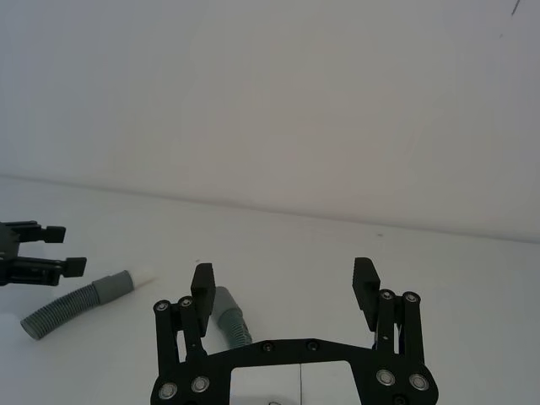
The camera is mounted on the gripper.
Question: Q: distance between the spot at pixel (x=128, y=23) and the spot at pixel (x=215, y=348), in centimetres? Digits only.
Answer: 44.2

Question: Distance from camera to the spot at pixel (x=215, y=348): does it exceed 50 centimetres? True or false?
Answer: False

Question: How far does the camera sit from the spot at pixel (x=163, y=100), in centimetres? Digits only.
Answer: 50.9

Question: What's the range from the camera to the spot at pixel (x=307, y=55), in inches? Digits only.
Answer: 17.5

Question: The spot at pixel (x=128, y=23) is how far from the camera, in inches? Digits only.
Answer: 18.1

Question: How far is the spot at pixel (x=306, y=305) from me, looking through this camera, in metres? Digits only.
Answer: 0.371

